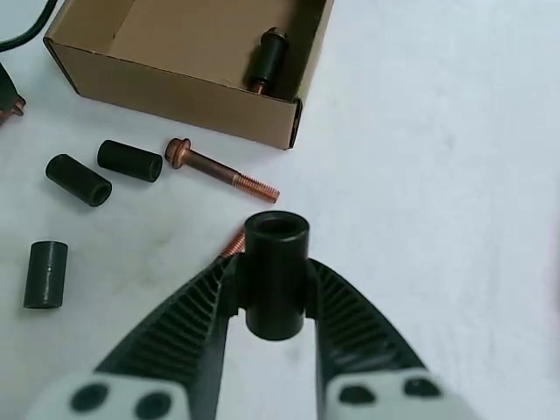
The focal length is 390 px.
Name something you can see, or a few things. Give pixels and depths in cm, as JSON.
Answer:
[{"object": "black held sleeve", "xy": [277, 246], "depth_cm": 11.9}]

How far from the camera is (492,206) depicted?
26.3 cm

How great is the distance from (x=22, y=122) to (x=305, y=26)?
210 millimetres

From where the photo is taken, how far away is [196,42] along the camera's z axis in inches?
11.40

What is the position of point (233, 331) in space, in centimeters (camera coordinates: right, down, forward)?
(-3.1, 6.8, 22.1)

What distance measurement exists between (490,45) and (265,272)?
0.963ft

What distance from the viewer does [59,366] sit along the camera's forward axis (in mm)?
208

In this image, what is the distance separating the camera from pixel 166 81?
230mm

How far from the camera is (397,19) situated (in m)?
0.316

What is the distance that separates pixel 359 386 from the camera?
0.077 meters

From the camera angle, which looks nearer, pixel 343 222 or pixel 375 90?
pixel 343 222

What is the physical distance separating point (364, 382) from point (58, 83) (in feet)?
0.937

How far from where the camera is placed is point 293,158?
265 mm

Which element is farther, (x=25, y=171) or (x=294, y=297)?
(x=25, y=171)

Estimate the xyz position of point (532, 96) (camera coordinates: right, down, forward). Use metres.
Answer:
(0.184, -0.086, 0.298)

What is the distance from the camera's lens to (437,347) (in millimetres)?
227

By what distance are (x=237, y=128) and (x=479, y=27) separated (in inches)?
8.59

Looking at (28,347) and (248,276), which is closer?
(248,276)
